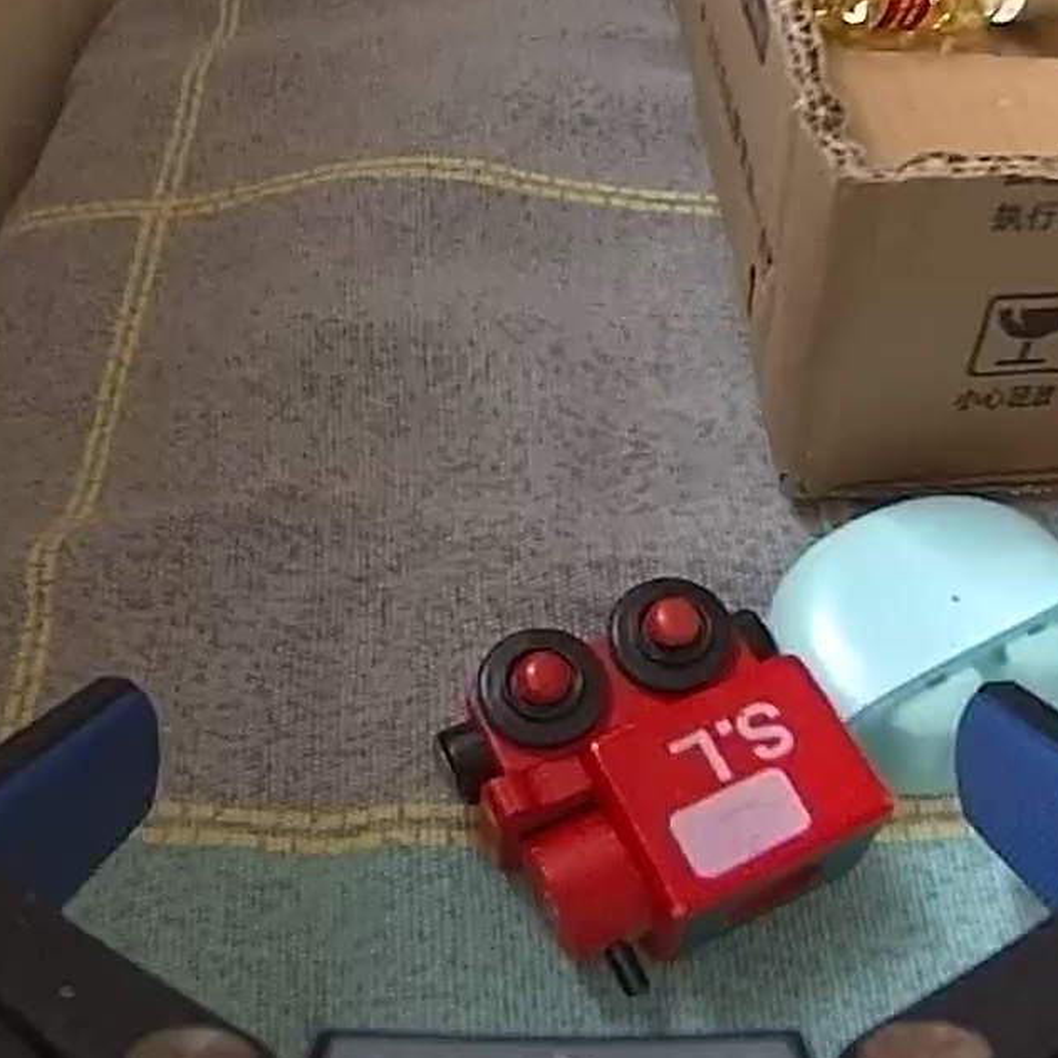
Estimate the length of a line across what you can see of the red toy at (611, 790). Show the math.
True size ≈ 5.2 cm
Opposite edges: (499, 857), (810, 674)
Apparent size = √((810 − 499)² + (857 − 674)²) = 361 px
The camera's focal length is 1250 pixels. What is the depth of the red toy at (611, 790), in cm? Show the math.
Depth = focal length × true size ÷ apparent size = 1250 × 5.2 ÷ 361 = 18.0 cm
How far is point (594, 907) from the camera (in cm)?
16.1
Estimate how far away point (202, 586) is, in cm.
21.7
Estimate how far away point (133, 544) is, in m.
0.222
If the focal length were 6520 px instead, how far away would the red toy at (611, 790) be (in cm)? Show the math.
Depth = focal length × true size ÷ apparent size = 6520 × 5.2 ÷ 361 = 93.9 cm
